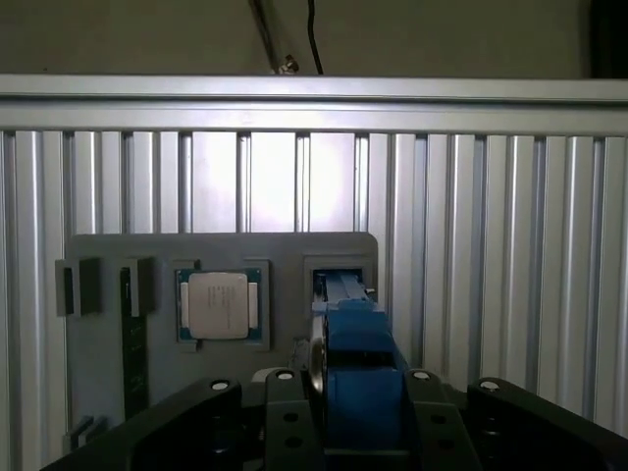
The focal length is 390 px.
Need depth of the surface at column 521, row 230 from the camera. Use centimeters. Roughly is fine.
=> The depth is 26 cm.
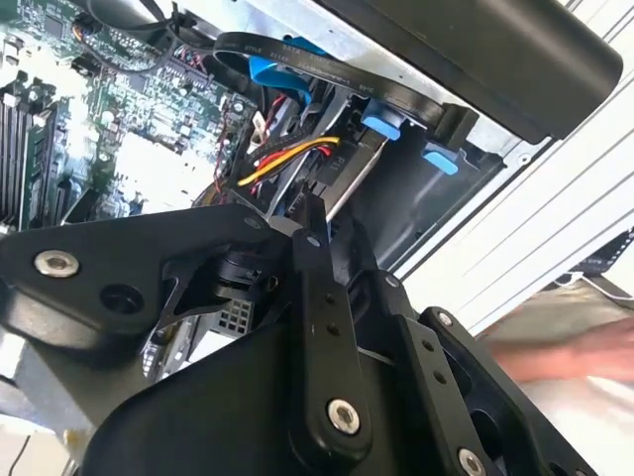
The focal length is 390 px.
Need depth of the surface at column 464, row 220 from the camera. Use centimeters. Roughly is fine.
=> The depth is 18 cm.
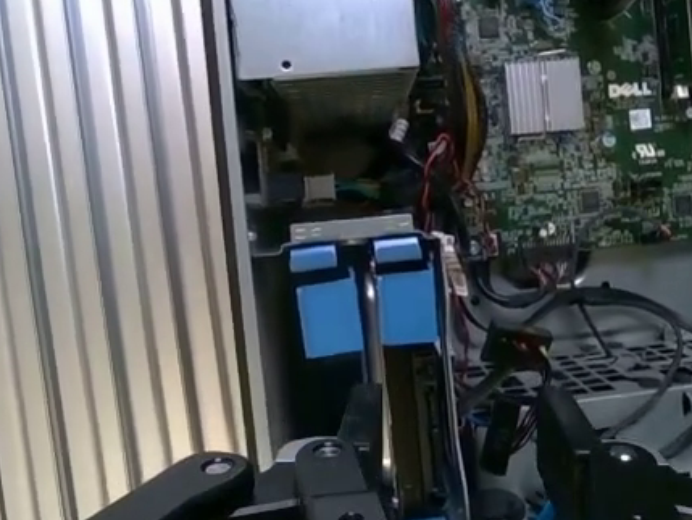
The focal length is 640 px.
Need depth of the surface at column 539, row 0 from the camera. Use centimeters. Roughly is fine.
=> The depth is 35 cm.
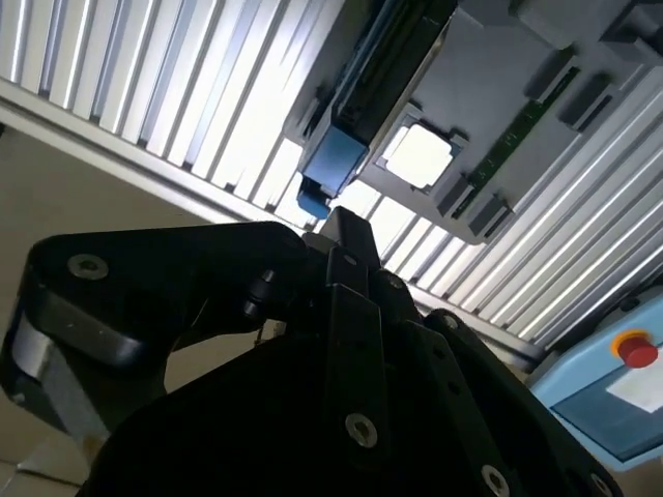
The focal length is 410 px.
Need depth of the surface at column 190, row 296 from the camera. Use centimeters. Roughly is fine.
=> The depth is 8 cm.
